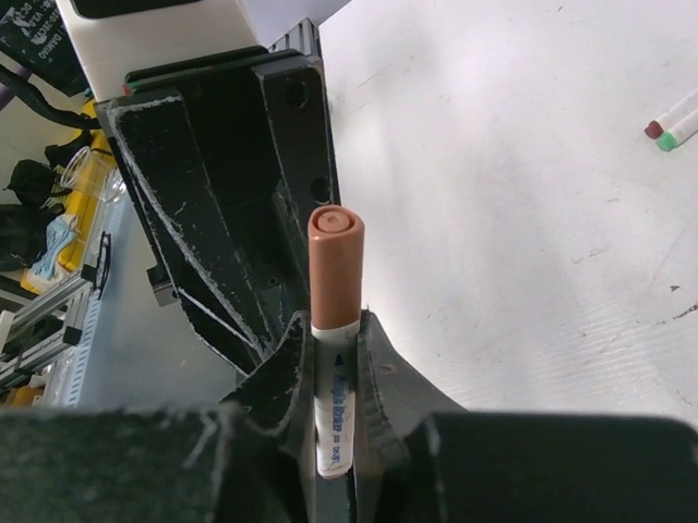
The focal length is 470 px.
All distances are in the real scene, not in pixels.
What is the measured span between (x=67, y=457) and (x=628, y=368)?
0.325 m

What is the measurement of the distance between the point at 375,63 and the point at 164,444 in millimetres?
625

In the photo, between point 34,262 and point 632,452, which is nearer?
point 632,452

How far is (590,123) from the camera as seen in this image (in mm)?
378

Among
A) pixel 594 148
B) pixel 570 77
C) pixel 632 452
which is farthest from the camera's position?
pixel 570 77

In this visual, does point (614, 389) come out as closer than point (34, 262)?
Yes

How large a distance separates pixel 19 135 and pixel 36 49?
9.827ft

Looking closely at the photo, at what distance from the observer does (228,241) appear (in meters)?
0.152

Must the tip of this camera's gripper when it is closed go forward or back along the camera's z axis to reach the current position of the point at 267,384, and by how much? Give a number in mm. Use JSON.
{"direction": "back", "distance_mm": 63}

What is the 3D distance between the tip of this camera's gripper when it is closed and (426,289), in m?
0.261

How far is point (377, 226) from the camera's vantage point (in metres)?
0.468

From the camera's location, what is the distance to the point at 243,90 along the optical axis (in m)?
0.155

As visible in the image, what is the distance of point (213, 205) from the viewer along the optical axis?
5.89 inches

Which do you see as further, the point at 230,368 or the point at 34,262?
the point at 34,262

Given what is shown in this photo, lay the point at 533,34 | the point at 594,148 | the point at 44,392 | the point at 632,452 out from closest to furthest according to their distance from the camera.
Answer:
the point at 632,452, the point at 594,148, the point at 533,34, the point at 44,392

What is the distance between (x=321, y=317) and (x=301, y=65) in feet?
0.284

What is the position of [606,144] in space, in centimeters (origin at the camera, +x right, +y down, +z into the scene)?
(19.8, -9.0, 36.2)

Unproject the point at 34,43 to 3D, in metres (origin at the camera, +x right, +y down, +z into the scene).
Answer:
(-0.126, -0.088, 0.186)

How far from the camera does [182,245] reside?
5.82 inches

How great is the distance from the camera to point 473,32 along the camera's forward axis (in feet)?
1.684

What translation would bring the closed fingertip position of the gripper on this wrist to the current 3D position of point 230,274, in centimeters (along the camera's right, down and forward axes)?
(-3.5, -1.5, 0.3)

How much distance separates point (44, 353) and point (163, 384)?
34.2cm

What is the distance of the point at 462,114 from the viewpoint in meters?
0.466

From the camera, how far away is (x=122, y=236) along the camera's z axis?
83.1 cm

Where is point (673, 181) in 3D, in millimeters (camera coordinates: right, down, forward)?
(221, -55, 322)

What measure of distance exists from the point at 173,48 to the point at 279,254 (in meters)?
0.076

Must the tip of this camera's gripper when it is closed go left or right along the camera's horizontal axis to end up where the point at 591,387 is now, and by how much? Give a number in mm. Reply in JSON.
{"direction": "right", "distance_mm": 156}
